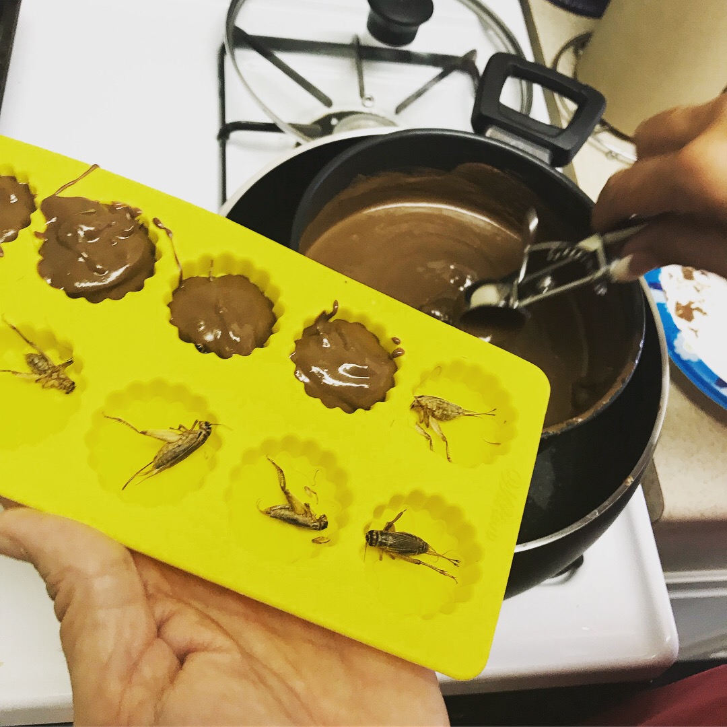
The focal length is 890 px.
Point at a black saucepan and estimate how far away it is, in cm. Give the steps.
Location: (572, 453)
Endpoints: (398, 133), (623, 507)
Size in pixels = √((623 - 398)² + (507 - 133)²) = 436 px
Real size ≈ 23.0 cm
Depth = focal length · real size / size in pixels = 890 · 23.0 / 436 = 46.9 cm
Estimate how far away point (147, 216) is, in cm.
42.6
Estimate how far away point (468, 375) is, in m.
0.432
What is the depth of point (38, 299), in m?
0.405
